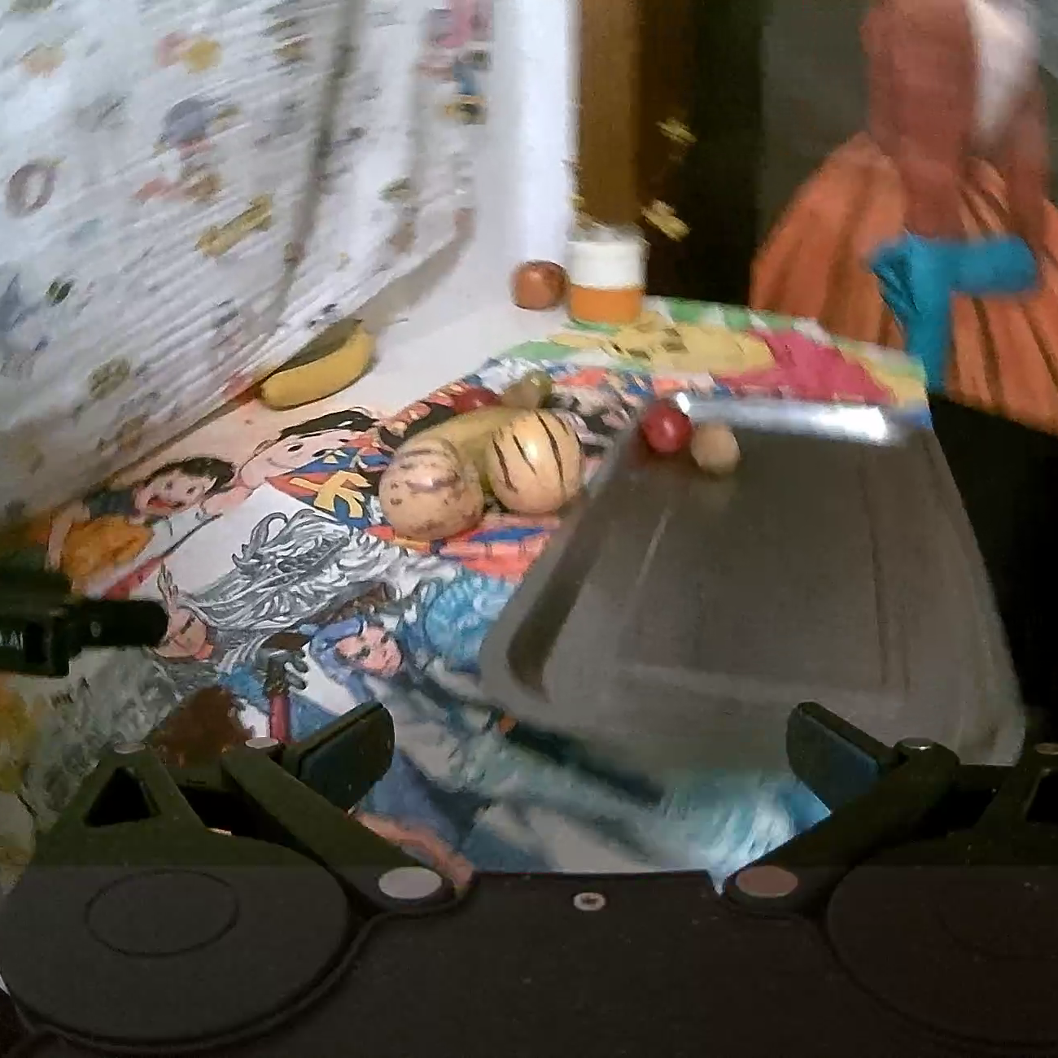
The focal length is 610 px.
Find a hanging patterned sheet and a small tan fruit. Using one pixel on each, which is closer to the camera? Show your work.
Hanging patterned sheet: at (175, 203), depth ≈ 28.9 cm
Small tan fruit: at (714, 446), depth ≈ 34.5 cm
Compare the depths: 28.9 < 34.5
Answer: hanging patterned sheet
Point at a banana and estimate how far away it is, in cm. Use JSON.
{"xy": [320, 371], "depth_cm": 45.8}
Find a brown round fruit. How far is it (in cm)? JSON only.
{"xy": [538, 283], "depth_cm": 64.8}
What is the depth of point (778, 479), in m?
0.339
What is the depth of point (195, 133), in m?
0.273
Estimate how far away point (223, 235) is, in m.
0.335
